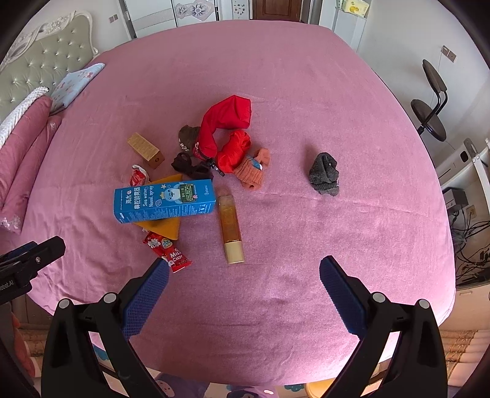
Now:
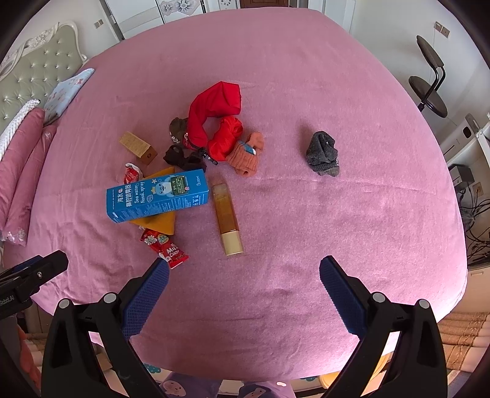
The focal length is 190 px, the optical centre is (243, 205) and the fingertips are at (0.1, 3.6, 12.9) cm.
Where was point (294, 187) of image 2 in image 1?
[295, 203]
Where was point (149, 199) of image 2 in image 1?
[158, 203]
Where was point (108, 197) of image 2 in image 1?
[116, 197]
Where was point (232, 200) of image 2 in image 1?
[236, 212]
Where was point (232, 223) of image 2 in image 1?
[235, 233]
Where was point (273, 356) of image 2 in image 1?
[267, 361]
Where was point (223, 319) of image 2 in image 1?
[220, 324]
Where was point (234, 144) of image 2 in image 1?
[242, 157]
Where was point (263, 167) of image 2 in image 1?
[267, 182]
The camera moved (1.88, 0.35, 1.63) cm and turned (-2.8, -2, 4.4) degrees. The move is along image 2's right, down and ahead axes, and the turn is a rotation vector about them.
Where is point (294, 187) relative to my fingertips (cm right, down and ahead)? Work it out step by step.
In image 1: (295, 203)
Lens distortion: small
Corrected for the turn = (295, 203) rotated by (2.8, 2, -4.4) degrees = (302, 189)
Disparity in x = 302 − 294 = 8 px, too small to triangulate
Estimated depth ≈ 32.3 cm
Right of the camera ≈ 8.9 cm
Down from the camera ≈ -3.2 cm
From the fingertips = (right, down, depth) − fingertips = (8.9, -3.2, 32.3) − (0.1, 3.6, 12.9) = (8.8, -6.8, 19.4) cm
Is that point where the fingertips would close? no
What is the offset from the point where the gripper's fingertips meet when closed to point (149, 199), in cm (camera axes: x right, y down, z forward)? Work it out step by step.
In image 1: (158, 203)
Lens distortion: too large to triangulate
Estimated depth ≈ 26.5 cm
Right of the camera ≈ -14.4 cm
Down from the camera ≈ -1.0 cm
From the fingertips = (right, down, depth) − fingertips = (-14.4, -1.0, 26.5) − (0.1, 3.6, 12.9) = (-14.5, -4.6, 13.6) cm
Is that point where the fingertips would close? no
